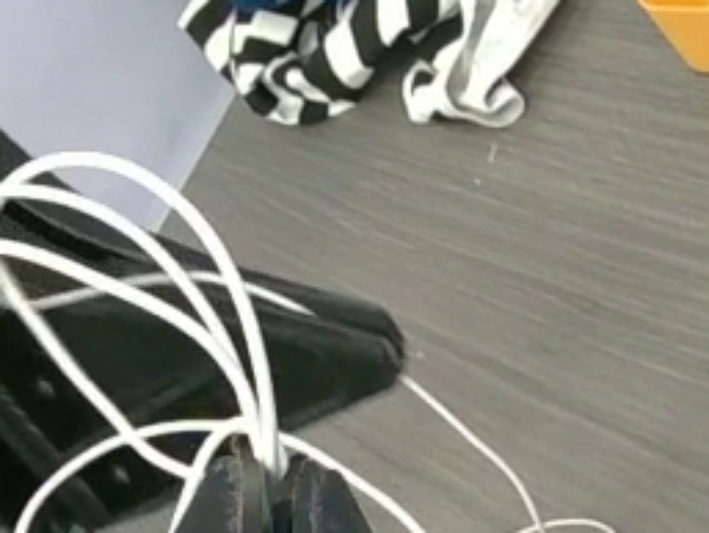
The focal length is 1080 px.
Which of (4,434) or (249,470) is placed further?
(4,434)

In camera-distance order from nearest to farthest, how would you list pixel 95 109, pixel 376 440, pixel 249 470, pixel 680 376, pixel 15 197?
pixel 249 470, pixel 15 197, pixel 680 376, pixel 376 440, pixel 95 109

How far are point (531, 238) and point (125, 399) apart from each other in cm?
35.0

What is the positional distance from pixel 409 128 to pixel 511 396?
19.4 centimetres

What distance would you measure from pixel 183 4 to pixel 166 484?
1.963 ft

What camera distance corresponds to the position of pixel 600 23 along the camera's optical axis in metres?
0.59

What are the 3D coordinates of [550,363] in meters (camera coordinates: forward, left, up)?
(0.522, -0.094, -0.047)

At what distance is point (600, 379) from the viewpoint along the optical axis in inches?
19.76

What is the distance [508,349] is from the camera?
0.54 metres

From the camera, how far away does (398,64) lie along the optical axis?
0.68m

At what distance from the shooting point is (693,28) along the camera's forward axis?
0.50 meters

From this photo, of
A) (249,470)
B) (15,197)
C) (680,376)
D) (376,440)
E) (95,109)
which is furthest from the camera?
(95,109)

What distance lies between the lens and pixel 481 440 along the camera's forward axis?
0.53 metres

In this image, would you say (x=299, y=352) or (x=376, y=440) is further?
(x=376, y=440)

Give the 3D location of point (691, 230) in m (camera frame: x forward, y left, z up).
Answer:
(0.506, -0.154, 0.016)

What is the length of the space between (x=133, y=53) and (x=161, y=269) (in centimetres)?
57.1

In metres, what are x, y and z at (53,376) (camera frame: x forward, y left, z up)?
(0.243, 0.069, -0.025)

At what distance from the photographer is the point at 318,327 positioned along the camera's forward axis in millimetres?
248

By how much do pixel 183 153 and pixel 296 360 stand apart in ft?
1.83

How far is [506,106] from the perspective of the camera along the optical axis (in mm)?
593

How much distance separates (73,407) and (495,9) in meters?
0.42

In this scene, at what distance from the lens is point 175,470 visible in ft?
0.83

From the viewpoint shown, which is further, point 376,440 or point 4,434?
point 376,440
